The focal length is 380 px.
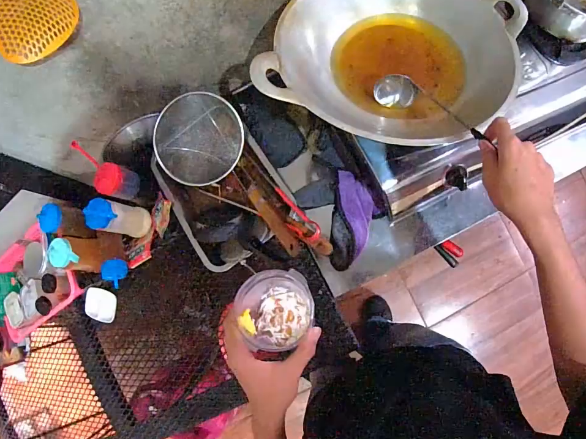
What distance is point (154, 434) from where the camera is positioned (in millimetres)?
750

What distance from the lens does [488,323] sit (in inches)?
53.94

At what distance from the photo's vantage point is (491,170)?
1.259 ft

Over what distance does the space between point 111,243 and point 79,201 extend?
0.409 feet

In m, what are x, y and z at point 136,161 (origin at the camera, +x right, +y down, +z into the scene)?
(-0.353, -0.136, 0.787)

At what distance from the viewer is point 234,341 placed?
1.351 feet

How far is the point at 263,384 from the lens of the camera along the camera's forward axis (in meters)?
0.406

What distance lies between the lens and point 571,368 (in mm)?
307

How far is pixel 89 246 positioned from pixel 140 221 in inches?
5.18

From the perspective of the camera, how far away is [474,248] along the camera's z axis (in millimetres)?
1382

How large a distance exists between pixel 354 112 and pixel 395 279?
3.373 ft

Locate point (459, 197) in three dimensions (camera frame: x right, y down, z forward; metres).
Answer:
(0.343, -0.053, 0.732)

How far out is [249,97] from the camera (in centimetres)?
79.1

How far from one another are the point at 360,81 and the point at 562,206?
4.506 feet

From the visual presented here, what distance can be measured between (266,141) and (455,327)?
3.692ft

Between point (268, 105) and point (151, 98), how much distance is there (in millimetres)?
251

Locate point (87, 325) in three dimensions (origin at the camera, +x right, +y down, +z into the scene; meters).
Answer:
(-0.522, 0.239, 0.810)

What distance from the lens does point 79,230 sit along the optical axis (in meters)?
0.762
